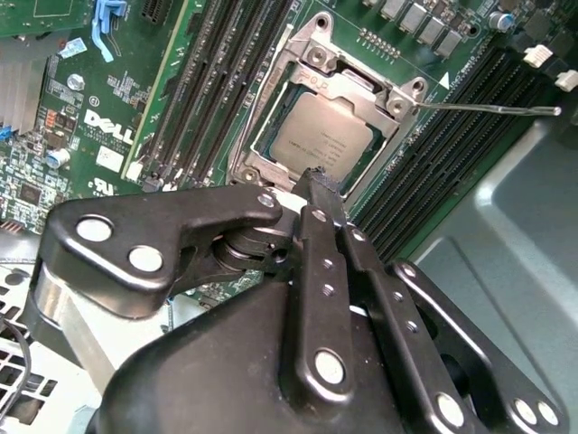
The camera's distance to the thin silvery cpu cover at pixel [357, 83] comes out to seventeen centimetres.
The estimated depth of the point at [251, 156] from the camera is nineteen centimetres.
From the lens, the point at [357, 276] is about eleven centimetres away.
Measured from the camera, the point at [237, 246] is eleven centimetres away.
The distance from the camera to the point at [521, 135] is nineteen centimetres.
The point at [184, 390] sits five centimetres from the camera.
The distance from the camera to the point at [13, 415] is twenty centimetres.
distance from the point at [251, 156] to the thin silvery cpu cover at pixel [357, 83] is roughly six centimetres
